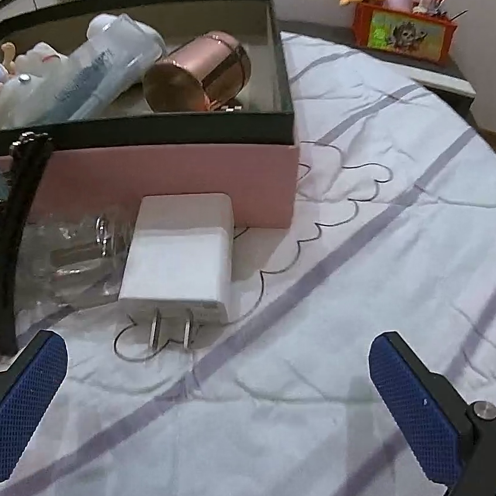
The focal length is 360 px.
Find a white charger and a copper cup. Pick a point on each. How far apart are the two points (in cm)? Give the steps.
White charger: at (179, 266), depth ~ 13.0 cm
Copper cup: at (208, 70), depth ~ 18.6 cm
Offset in the image plane ~ 10.2 cm
Depth offset = 18.6 - 13.0 = 5.6 cm
Distance = sqrt(offset in the image plane**2 + depth offset**2) = sqrt(10.2**2 + 5.6**2) = 11.6 cm
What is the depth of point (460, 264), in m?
0.14
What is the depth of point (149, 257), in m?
0.13
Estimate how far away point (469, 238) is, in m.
0.15
